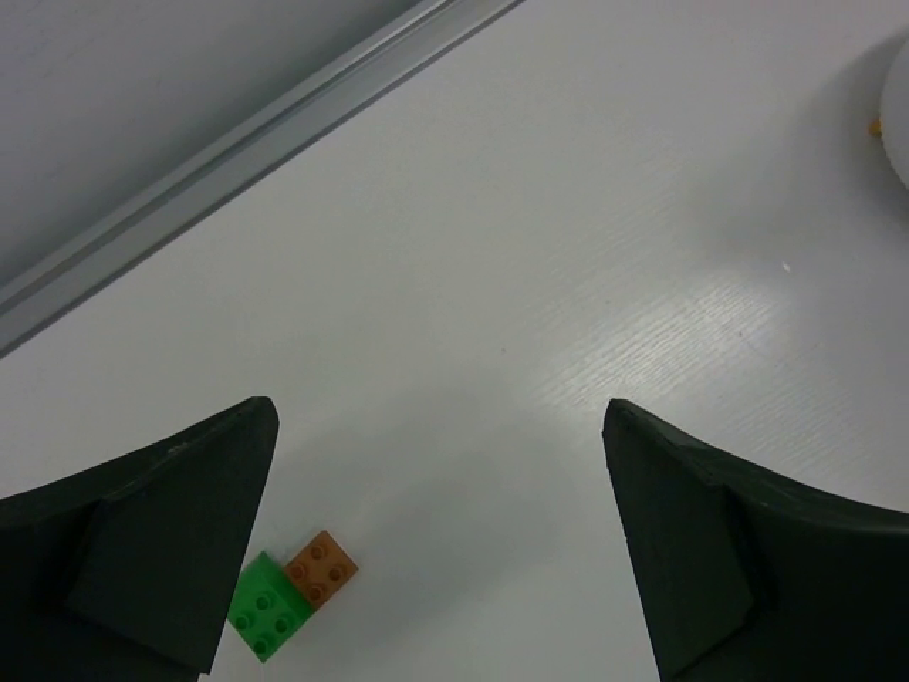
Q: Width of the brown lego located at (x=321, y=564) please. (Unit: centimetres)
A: 3.3 centimetres
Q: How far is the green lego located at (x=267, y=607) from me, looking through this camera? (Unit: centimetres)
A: 30.1 centimetres
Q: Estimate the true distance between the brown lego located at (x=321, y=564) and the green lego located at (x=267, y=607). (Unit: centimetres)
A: 3.6 centimetres
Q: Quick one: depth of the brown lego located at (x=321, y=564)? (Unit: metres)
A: 0.323 metres
